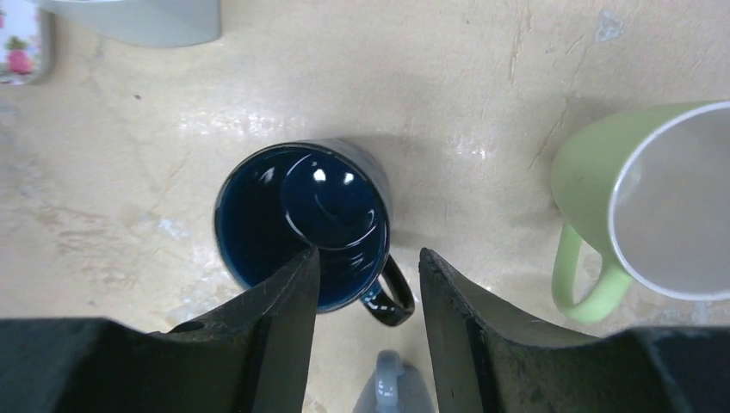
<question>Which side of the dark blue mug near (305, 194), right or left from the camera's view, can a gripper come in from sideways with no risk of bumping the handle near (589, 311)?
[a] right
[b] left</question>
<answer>b</answer>
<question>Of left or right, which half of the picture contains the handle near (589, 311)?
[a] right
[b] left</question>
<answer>a</answer>
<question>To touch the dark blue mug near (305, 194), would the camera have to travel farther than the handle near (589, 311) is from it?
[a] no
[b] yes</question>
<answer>b</answer>
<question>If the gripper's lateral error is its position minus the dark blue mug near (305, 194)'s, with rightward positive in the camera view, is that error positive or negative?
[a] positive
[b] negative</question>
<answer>a</answer>
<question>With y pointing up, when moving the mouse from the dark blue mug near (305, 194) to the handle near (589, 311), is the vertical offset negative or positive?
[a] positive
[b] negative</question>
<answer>b</answer>
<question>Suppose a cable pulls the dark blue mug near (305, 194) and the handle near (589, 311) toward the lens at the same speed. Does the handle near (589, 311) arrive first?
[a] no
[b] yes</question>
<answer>b</answer>
